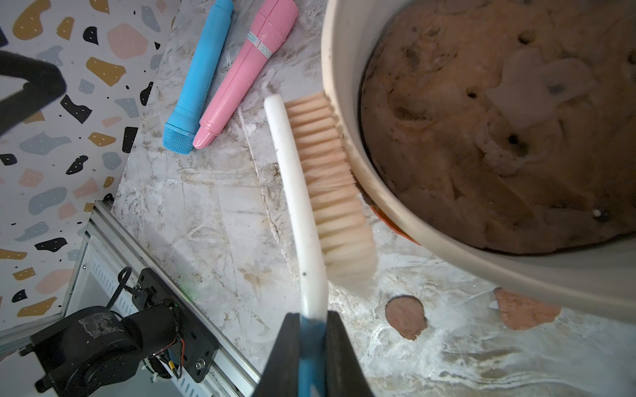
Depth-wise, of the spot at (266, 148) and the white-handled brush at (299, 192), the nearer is the white-handled brush at (299, 192).
